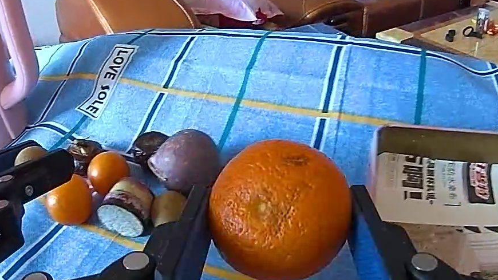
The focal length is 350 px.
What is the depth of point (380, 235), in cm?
8.5
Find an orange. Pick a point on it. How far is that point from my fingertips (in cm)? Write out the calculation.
Where the fingertips would meet: pixel (279, 199), depth: about 12.9 cm
Orange: pixel (280, 205), depth: about 9.6 cm
Forward = object depth - fingertip depth = 9.6 - 12.9 = -3.3 cm
Right of the fingertips: about 0.0 cm
Down from the fingertips: about -0.8 cm
Distance = sqrt(forward^2 + right^2 + down^2) = sqrt((-3.3)^2 + 0.0^2 + (-0.8)^2) = 3.4 cm
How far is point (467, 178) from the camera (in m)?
0.23
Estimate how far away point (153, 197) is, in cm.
22.4
